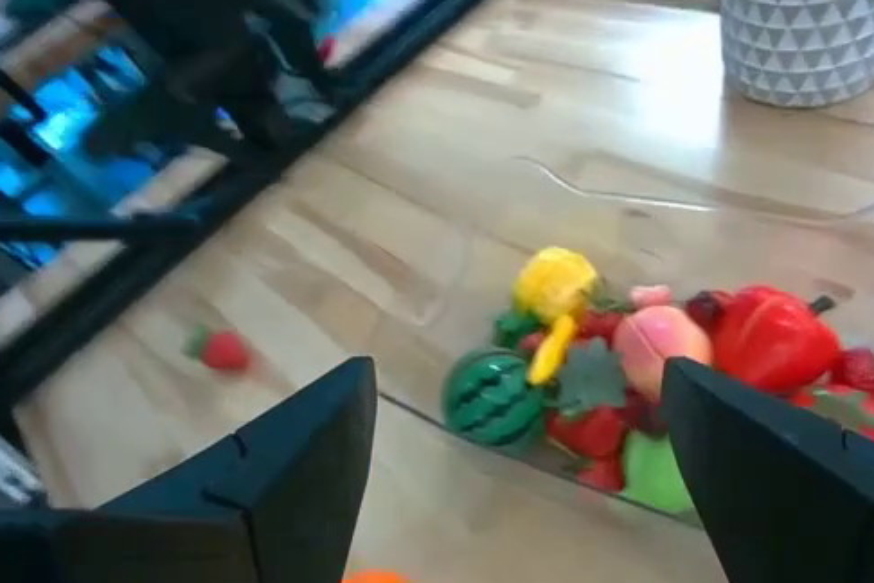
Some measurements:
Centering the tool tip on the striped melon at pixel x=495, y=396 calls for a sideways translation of 2 mm to the left.
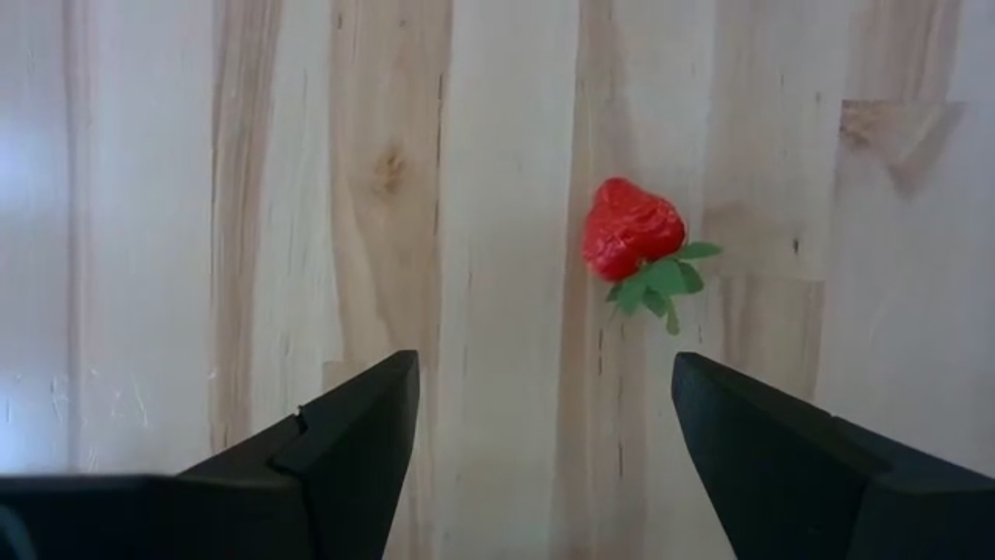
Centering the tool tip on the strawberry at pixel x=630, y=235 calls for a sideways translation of 29 mm to the right.
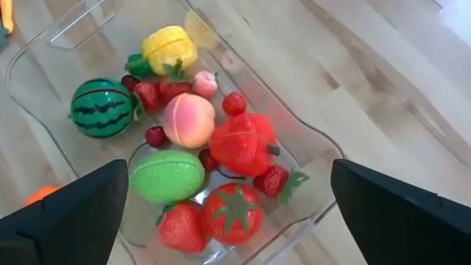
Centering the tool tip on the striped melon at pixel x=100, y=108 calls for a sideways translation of 115 mm to the left.
